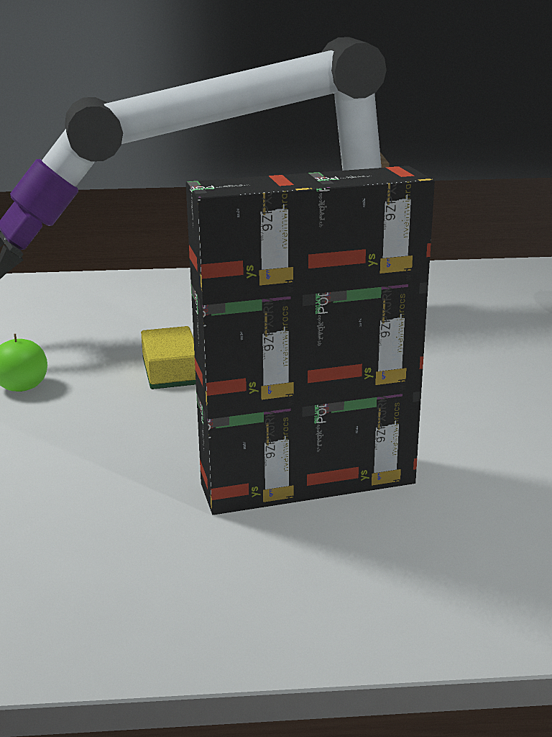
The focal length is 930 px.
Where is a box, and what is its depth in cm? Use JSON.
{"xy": [308, 332], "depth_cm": 82.8}
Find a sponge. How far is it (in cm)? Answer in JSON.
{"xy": [169, 357], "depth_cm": 111.5}
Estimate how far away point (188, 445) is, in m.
1.003
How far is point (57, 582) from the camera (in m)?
0.792
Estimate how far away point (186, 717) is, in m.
0.680
